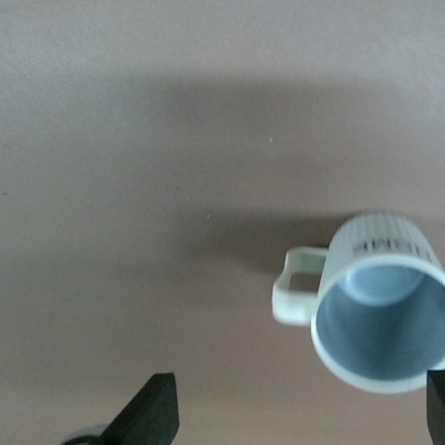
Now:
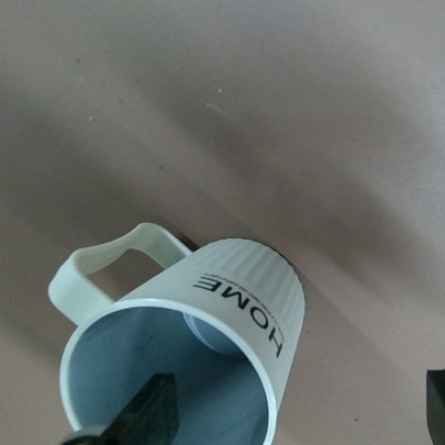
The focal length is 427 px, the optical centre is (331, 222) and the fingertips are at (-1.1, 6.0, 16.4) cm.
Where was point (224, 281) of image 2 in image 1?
[367, 240]
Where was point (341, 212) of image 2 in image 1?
[399, 155]
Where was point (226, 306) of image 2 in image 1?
[380, 250]
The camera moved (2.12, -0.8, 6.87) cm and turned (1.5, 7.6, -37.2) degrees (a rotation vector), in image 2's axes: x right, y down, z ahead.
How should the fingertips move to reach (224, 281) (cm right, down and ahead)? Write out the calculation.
Same point in image 1: (367, 240)
Lens distortion: small
With the camera's turn undone = (367, 240) rotated by (-1.5, -7.6, 37.2) degrees = (292, 251)
Disparity in x = 292 − 224 = 68 px
Pixels from centre = 292 − 331 = -39 px
Depth = (focal length × move right − pixels from centre × move ahead) ÷ disparity = (427 × 2.12 − (-39) × 6.87) ÷ 68 = (905.24 − (-267.93)) ÷ 68 = 1173.17 ÷ 68 = 17.3 cm
Right of the camera = (x − centre x) × depth ÷ focal length = (224 − 331) × 17.3 ÷ 427 = -4.3 cm
Down from the camera = (y − centre y) × depth ÷ focal length = (281 − 222) × 17.3 ÷ 427 = 2.4 cm
From the fingertips = (right, down, depth) − fingertips = (-4.3, 2.4, 17.3) − (-1.1, 6.0, 16.4) = (-3.2, -3.6, 0.9) cm
Between the fingers? no
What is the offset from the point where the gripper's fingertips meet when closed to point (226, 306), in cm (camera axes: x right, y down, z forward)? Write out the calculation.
Same point in image 1: (380, 250)
Lens distortion: small
With the camera's turn undone = (380, 250) rotated by (-1.5, -7.6, 37.2) degrees = (297, 267)
Disparity in x = 297 − 226 = 71 px
Pixels from centre = 297 − 331 = -34 px
Depth = (focal length × move right − pixels from centre × move ahead) ÷ disparity = (427 × 2.12 − (-34) × 6.87) ÷ 71 = (905.24 − (-233.58)) ÷ 71 = 1138.82 ÷ 71 = 16.0 cm
Right of the camera = (x − centre x) × depth ÷ focal length = (226 − 331) × 16.0 ÷ 427 = -3.9 cm
Down from the camera = (y − centre y) × depth ÷ focal length = (306 − 222) × 16.0 ÷ 427 = 3.1 cm
From the fingertips = (right, down, depth) − fingertips = (-3.9, 3.1, 16.0) − (-1.1, 6.0, 16.4) = (-2.8, -2.9, -0.4) cm
Between the fingers? no
